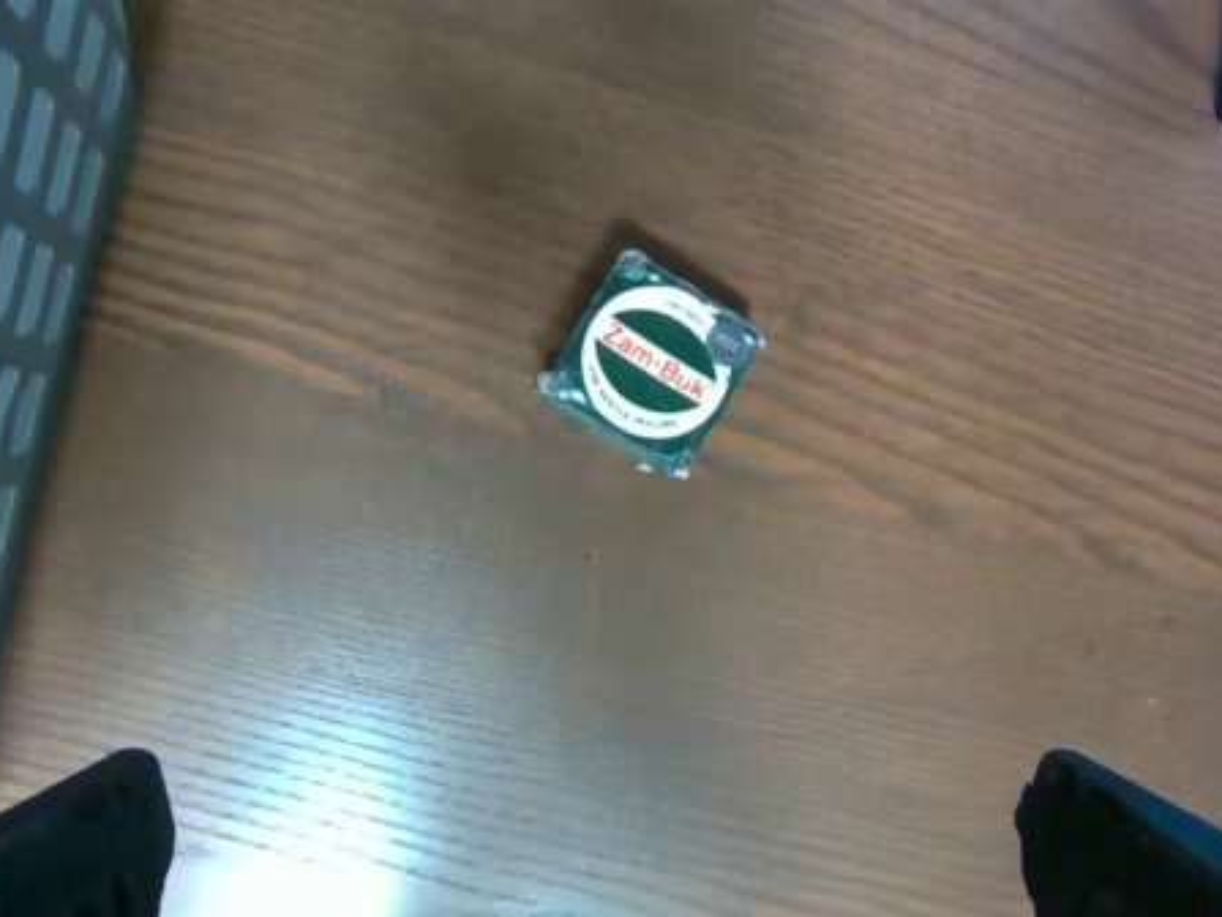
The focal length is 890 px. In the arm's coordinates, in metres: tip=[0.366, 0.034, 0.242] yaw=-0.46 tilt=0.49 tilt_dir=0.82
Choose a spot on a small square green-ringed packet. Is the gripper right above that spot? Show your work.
Small square green-ringed packet: pixel (645, 377)
Where the gripper would land: (486, 590)
Gap right in the picture: about 0.055 m
Gap up in the picture: about 0.080 m
Picture right, in the arm's axes = (cos(yaw), sin(yaw)) = (cos(-0.46), sin(-0.46)) = (0.896, -0.444)
Picture up, in the arm's axes = (-sin(yaw), cos(yaw)) = (0.444, 0.896)
Move = gap right * picture right + gap up * picture up = 0.055 * (0.896, -0.444) + 0.080 * (0.444, 0.896) = (0.085, 0.047) m
New position = tip + move = (0.366, 0.034) + (0.085, 0.047) = (0.451, 0.081) m
Distance to move = sqrt(0.085^2 + 0.047^2) = 0.097 m
Lined up (within 0.02 m)? 0.097 >= 0.02, so no
